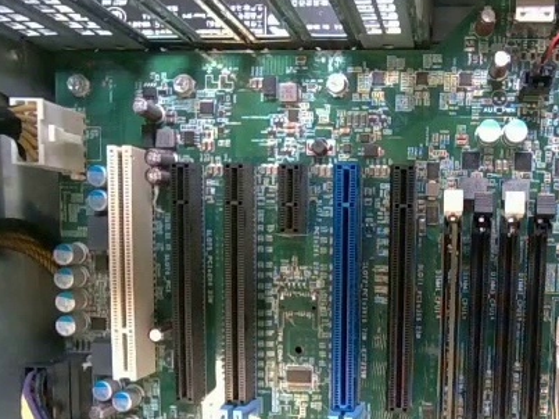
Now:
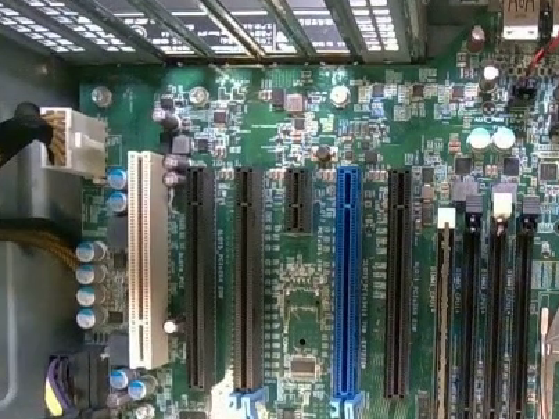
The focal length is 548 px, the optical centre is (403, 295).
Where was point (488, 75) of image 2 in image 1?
[499, 61]
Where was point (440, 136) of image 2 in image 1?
[446, 128]
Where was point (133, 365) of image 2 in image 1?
[117, 376]
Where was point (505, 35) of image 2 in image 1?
[518, 17]
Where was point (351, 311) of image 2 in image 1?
[350, 317]
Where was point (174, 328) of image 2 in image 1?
[160, 335]
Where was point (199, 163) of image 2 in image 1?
[184, 157]
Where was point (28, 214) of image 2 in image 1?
[0, 214]
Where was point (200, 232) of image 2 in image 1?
[187, 232]
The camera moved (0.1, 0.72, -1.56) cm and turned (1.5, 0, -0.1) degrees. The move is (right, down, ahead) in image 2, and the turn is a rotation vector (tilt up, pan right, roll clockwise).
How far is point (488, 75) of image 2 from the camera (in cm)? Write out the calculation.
In image 1: (499, 61)
Lens distortion: small
Corrected for the turn = (499, 61) rotated by (-1.5, 0, 0.1) degrees = (498, 78)
Shift in x = 498 − 488 = 10 px
Pixels from centre = 498 − 403 = 95 px
Depth = (focal length × move right − pixels from centre × move ahead) ÷ shift = (548 × 0.1 − 95 × (-1.56)) ÷ 10 = (54.8 − (-148.2)) ÷ 10 = 203 ÷ 10 = 20.3 cm
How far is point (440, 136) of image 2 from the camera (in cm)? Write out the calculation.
In image 1: (446, 128)
Lens distortion: small
Corrected for the turn = (446, 128) rotated by (-1.5, 0, 0.1) degrees = (446, 144)
Shift in y = 144 − 136 = 8 px, too small to triangulate
Depth ≈ 21.4 cm
